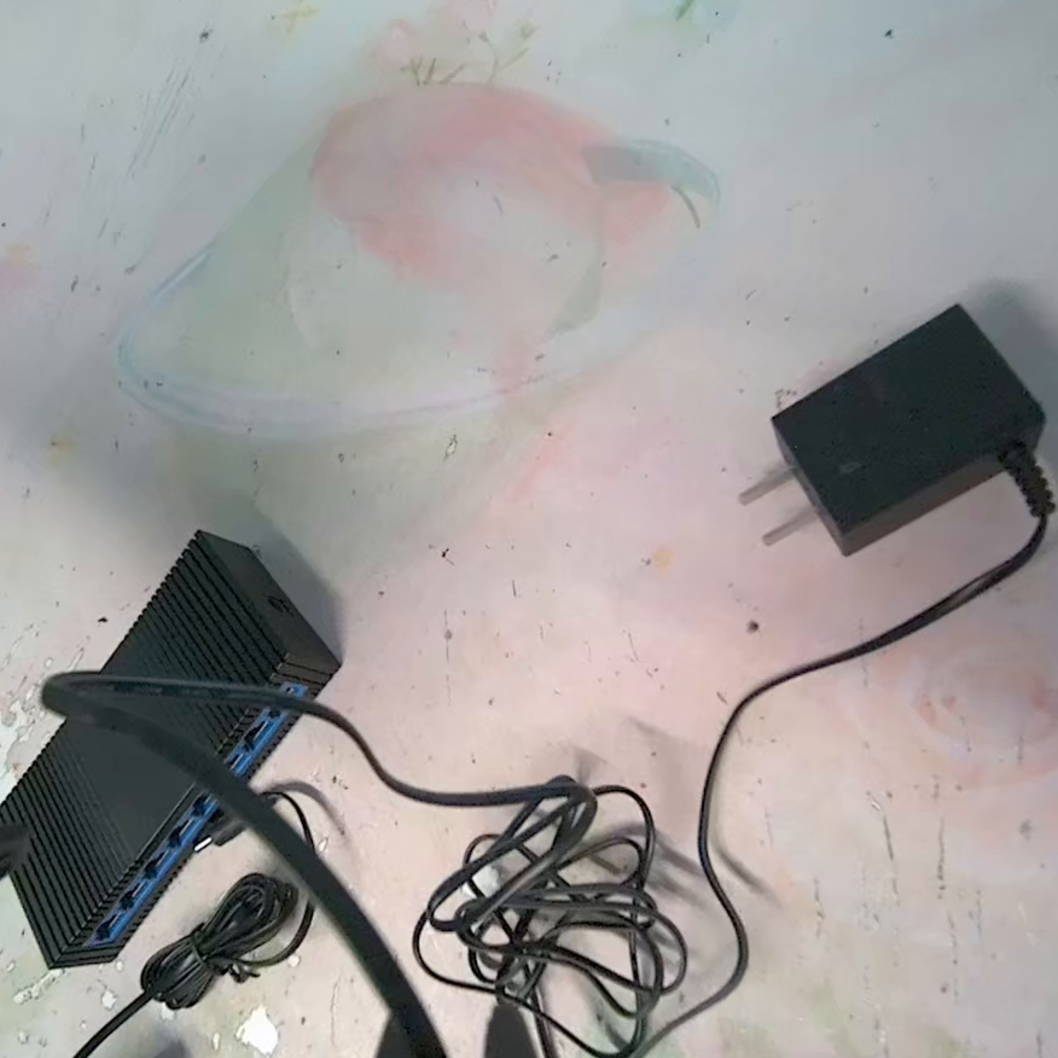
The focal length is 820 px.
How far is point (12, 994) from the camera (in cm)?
33.1
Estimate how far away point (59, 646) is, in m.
0.364
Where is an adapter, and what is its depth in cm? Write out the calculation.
Position in the image: (897, 437)
Opposite edges: (843, 373), (927, 511)
Apparent size = √((927 - 843)² + (511 - 373)²) = 162 px
True size ≈ 3.8 cm
Distance from the camera = focal length × true size / apparent size = 820 × 3.8 / 162 = 19.2 cm
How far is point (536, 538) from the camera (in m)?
0.264
